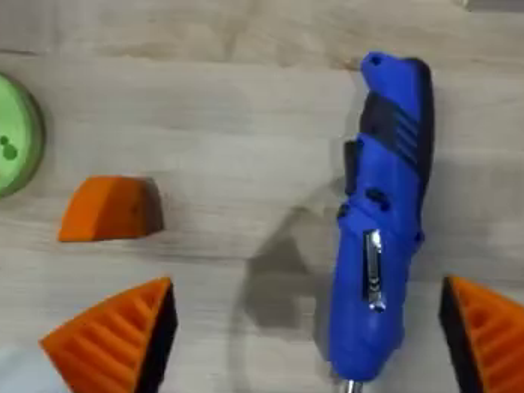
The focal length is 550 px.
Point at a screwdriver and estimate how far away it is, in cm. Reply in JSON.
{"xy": [381, 226], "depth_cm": 32.9}
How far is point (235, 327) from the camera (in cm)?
38.1
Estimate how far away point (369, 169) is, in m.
0.332
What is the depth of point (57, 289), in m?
0.386
